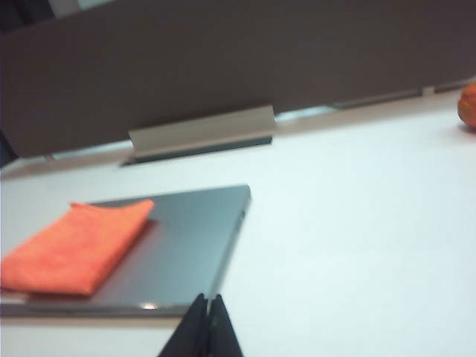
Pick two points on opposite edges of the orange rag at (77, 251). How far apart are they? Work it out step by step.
Actual span ≈ 20.2 cm
Edge pixels: (28, 291), (142, 200)
Apparent span = √((142 − 28)² + (291 − 200)²) = 146 px
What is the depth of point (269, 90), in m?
0.764
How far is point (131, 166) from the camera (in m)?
0.782
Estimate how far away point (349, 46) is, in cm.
68.4
